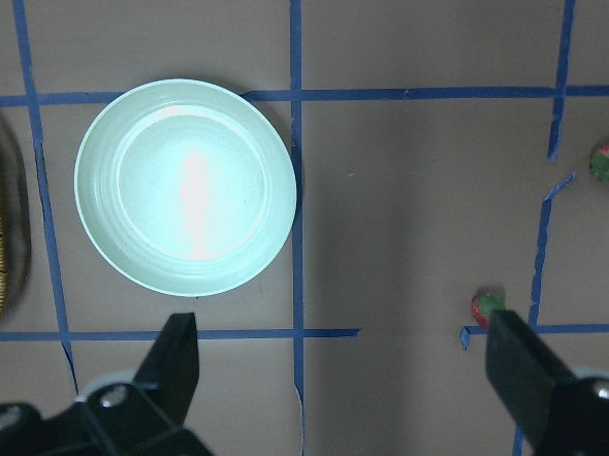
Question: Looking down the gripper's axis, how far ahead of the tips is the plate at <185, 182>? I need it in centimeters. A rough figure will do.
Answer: 29 centimeters forward.

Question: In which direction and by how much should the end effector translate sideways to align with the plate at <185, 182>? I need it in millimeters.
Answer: Close to 131 millimeters to the left.

